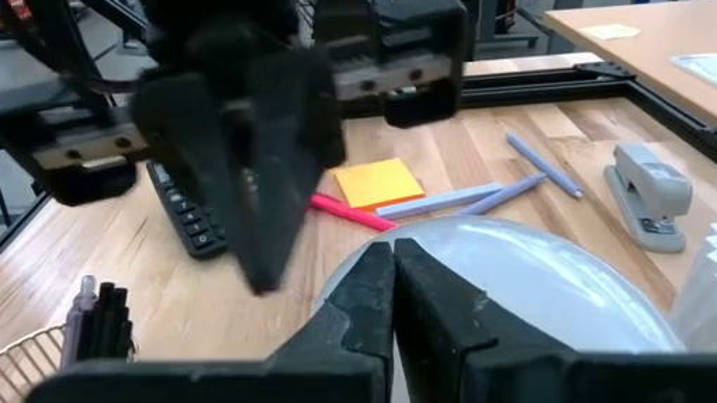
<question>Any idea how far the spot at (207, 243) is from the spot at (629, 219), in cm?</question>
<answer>They're about 36.5 cm apart.</answer>
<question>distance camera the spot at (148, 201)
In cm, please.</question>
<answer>About 47.5 cm from the camera.</answer>
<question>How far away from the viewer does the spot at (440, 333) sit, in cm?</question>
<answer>Approximately 6.7 cm.</answer>
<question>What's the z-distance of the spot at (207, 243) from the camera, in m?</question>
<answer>Its depth is about 0.394 m.</answer>
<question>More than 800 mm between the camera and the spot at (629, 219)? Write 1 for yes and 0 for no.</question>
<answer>0</answer>
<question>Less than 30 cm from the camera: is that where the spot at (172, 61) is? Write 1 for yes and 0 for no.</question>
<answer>1</answer>
